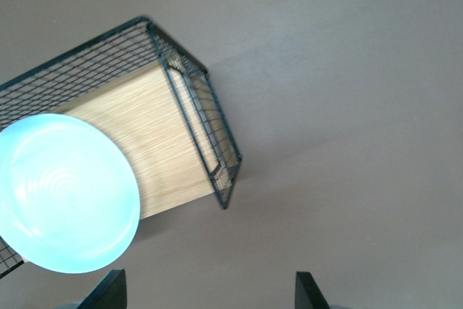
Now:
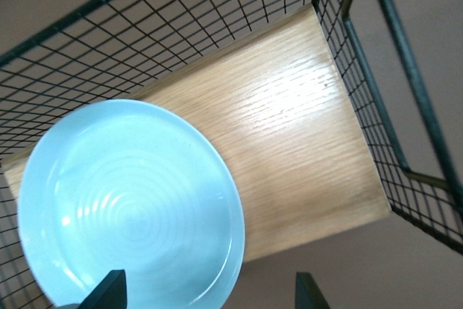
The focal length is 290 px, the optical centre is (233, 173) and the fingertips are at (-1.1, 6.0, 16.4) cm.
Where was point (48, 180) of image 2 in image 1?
[3, 168]
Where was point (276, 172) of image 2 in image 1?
[160, 160]
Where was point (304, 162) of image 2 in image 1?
[177, 154]
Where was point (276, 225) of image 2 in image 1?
[163, 194]
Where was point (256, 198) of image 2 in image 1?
[149, 176]
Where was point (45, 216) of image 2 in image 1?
[4, 192]
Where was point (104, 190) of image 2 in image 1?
[46, 173]
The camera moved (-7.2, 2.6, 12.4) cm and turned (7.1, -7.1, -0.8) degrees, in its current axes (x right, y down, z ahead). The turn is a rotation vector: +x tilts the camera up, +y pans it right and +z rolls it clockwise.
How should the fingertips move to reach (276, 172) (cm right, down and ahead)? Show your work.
Match in image 1: (160, 160)
Lens distortion: small
Corrected for the turn = (160, 160) rotated by (-7.1, 7.1, 0.8) degrees = (197, 195)
Parallax in x = 197 - 276 = -79 px
Pixels from centre = 197 - 233 = -36 px
Depth = (focal length * move right - pixels from centre * move ahead) / parallax = (290 * (-7.2) - (-36) * 12.4) / (-79) = (-2088 - (-446.4)) / (-79) = -1641.6 / (-79) = 20.8 cm
Right of the camera = (x - centre x) * depth / focal length = (276 - 233) * 20.8 / 290 = 3.1 cm
Down from the camera = (y - centre y) * depth / focal length = (172 - 173) * 20.8 / 290 = -0.1 cm
From the fingertips = (right, down, depth) - fingertips = (3.1, -0.1, 20.8) - (-1.1, 6.0, 16.4) = (4.2, -6.1, 4.4) cm
Between the fingers? no
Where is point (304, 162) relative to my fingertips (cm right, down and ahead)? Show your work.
Match in image 1: (177, 154)
Lens distortion: small
Corrected for the turn = (177, 154) rotated by (-7.1, 7.1, 0.8) degrees = (214, 190)
Parallax in x = 214 - 304 = -90 px
Pixels from centre = 214 - 233 = -19 px
Depth = (focal length * move right - pixels from centre * move ahead) / parallax = (290 * (-7.2) - (-19) * 12.4) / (-90) = (-2088 - (-235.6)) / (-90) = -1852.4 / (-90) = 20.6 cm
Right of the camera = (x - centre x) * depth / focal length = (304 - 233) * 20.6 / 290 = 5.0 cm
Down from the camera = (y - centre y) * depth / focal length = (162 - 173) * 20.6 / 290 = -0.8 cm
From the fingertips = (right, down, depth) - fingertips = (5.0, -0.8, 20.6) - (-1.1, 6.0, 16.4) = (6.1, -6.8, 4.2) cm
Between the fingers? no
